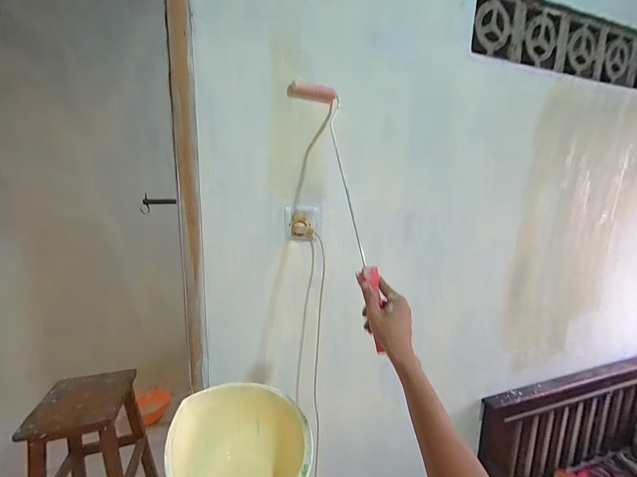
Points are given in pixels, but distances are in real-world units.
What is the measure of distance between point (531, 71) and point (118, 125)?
211.9 centimetres

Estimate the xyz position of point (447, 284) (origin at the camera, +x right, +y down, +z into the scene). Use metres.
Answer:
(0.483, 0.173, 1.058)

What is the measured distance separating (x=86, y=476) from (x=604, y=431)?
2604 millimetres

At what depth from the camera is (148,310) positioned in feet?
7.13

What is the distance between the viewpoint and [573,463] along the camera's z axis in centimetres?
138.8

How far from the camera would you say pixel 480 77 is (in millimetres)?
835

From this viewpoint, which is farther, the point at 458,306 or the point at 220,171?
the point at 458,306

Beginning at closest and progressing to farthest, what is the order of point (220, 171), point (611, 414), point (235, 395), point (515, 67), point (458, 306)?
point (235, 395), point (220, 171), point (515, 67), point (458, 306), point (611, 414)

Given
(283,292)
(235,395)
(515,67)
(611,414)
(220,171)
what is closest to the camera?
(235,395)

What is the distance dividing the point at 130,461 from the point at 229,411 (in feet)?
3.98

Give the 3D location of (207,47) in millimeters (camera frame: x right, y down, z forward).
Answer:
(-229, -396, 584)

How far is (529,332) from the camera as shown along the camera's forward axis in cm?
118.7

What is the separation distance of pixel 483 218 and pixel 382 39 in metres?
0.64

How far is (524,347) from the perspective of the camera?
3.894 ft

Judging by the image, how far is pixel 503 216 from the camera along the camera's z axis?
96.7cm

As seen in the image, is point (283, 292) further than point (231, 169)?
Yes

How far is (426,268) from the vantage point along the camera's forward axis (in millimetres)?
993

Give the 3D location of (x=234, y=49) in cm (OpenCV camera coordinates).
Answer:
(-17.8, -39.9, 59.6)

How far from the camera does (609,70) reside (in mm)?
1016

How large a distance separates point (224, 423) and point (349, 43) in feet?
2.89

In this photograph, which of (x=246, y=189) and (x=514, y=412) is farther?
(x=514, y=412)

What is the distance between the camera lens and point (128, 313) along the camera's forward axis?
6.986ft

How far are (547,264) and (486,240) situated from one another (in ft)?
1.19
